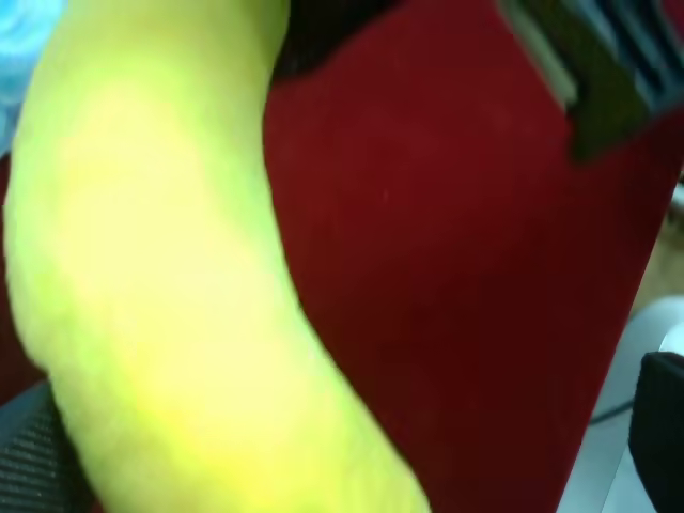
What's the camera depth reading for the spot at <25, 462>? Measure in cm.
9.5 cm

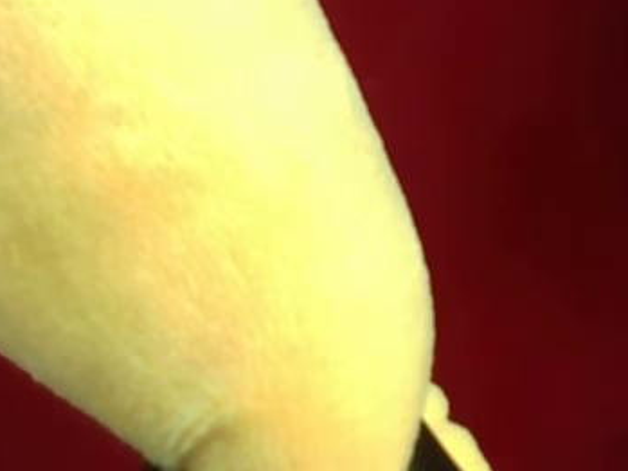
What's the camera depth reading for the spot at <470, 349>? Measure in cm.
36.0 cm

